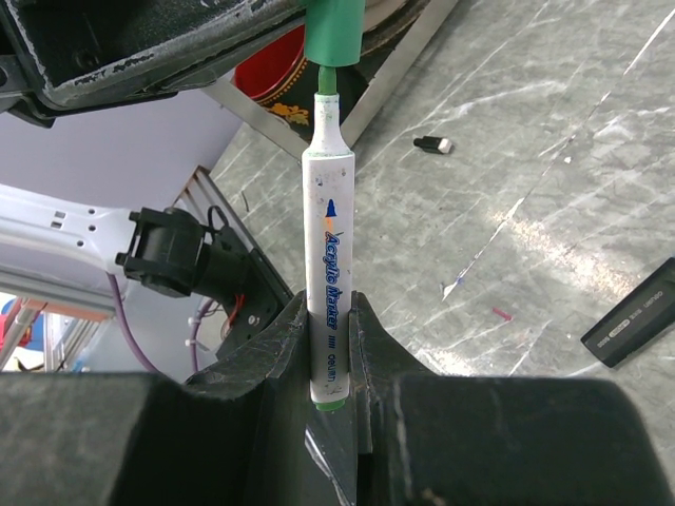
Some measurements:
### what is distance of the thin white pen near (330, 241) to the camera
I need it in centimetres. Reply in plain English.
From where the picture was taken, the thin white pen near (330, 241) is about 11.2 centimeters away.

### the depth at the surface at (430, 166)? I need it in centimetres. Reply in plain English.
The distance between the lens and the surface at (430, 166) is 40.6 centimeters.

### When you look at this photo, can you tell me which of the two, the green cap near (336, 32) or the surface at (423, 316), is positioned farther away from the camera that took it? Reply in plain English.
Of the green cap near (336, 32) and the surface at (423, 316), the more remote from the camera is the surface at (423, 316).

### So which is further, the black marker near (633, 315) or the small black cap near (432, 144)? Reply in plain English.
In this photo, of the black marker near (633, 315) and the small black cap near (432, 144), the more distant one is the small black cap.

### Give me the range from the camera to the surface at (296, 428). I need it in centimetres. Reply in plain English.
Relative to the camera, the surface at (296, 428) sits at a depth of 9.5 centimeters.

